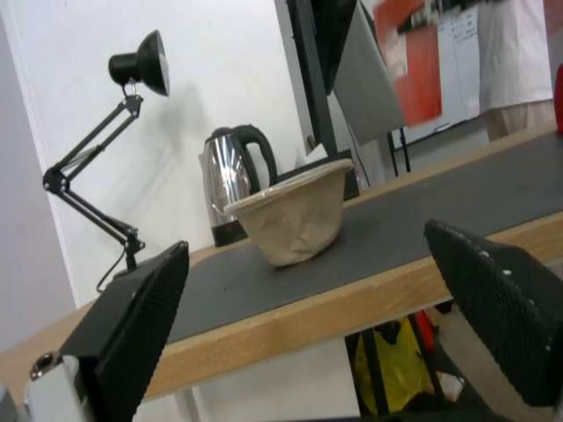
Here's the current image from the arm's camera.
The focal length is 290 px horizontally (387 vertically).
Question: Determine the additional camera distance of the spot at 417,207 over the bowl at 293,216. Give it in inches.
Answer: 4.7 inches.

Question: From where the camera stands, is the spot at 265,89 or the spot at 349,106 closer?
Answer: The spot at 265,89.

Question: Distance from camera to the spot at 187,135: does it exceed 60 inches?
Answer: Nope.

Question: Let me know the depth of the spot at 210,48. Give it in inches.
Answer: 34.5 inches.

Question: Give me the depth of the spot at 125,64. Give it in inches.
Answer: 26.9 inches.

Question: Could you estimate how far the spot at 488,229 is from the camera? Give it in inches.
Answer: 10.1 inches.

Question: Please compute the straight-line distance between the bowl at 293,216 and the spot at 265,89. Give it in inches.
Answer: 25.3 inches.

